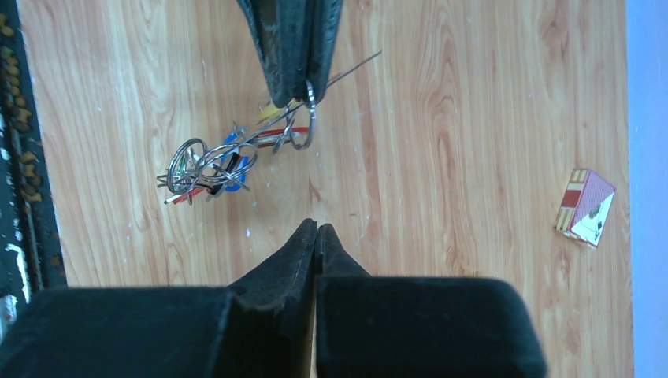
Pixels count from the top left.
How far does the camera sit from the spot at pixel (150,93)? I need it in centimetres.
26.7
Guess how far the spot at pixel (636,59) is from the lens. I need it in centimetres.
48.8
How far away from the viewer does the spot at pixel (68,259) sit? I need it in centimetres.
25.2
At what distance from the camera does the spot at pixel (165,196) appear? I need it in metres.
0.274
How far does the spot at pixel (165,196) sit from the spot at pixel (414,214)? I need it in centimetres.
24.4
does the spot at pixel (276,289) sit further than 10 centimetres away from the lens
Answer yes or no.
No
